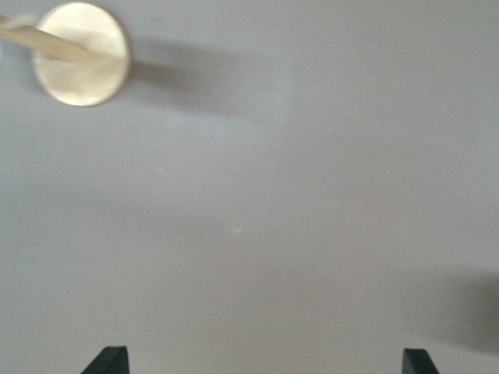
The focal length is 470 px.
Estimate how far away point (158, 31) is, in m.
0.56
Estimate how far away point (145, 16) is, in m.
0.56
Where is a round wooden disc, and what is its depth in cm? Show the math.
Position in the image: (79, 83)
Edges: (81, 2), (81, 105)
Size in the image = 105 - 2 = 103 px
Physical size ≈ 12.3 cm
Distance from the camera = focal length * physical size / size in the image = 470 * 12.3 / 103 = 56.1 cm
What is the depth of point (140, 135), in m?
0.57
